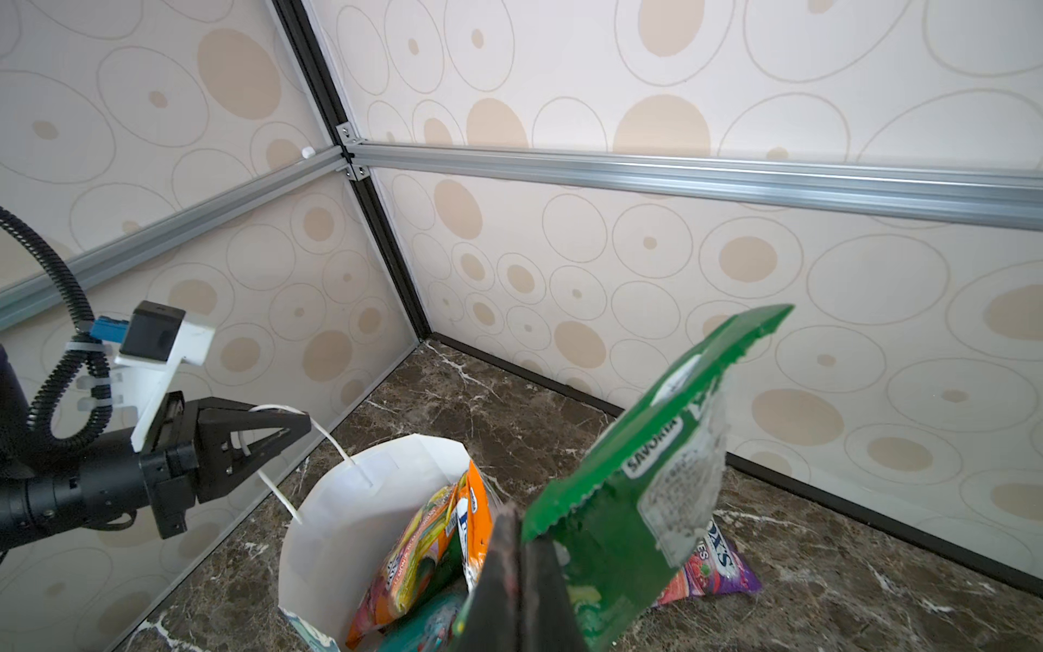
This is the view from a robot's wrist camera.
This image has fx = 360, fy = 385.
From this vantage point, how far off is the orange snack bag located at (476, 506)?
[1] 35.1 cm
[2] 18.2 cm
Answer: 1
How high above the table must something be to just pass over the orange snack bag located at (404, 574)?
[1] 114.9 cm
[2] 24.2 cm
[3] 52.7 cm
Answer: 2
